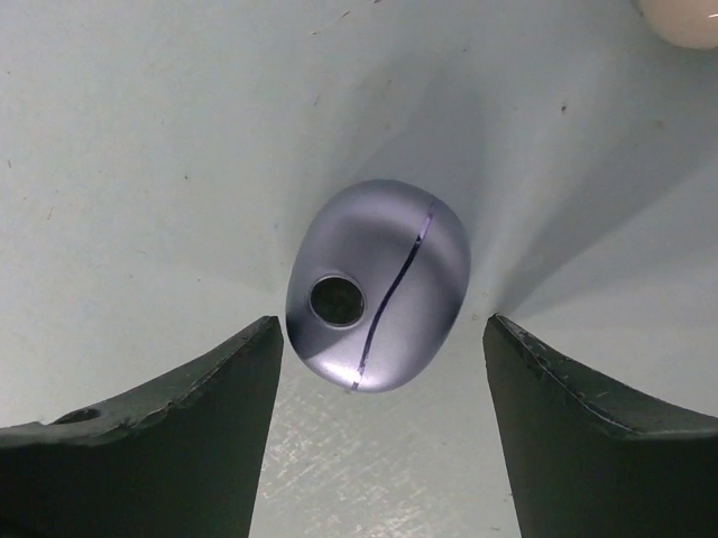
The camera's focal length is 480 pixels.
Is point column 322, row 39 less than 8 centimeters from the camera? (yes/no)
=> No
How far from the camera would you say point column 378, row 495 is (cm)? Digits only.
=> 19.0
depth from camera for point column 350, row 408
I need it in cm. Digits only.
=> 17.6
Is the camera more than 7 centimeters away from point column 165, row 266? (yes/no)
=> Yes
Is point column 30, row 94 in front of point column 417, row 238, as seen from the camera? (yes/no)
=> No
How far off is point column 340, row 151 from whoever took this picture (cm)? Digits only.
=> 14.0
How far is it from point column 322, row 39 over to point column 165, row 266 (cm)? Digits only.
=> 9.2
